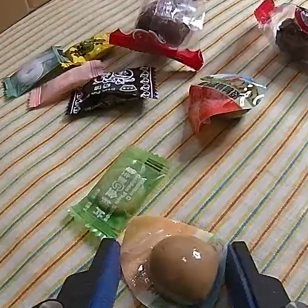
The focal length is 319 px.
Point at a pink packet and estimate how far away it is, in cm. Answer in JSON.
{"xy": [65, 86], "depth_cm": 17.4}
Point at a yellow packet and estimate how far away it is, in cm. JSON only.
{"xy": [88, 49], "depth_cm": 18.8}
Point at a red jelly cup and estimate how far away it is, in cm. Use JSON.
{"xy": [219, 101], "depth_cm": 14.5}
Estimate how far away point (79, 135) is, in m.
0.161
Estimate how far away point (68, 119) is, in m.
0.168
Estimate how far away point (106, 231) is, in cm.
13.0
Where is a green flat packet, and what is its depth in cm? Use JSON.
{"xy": [122, 194], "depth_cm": 13.9}
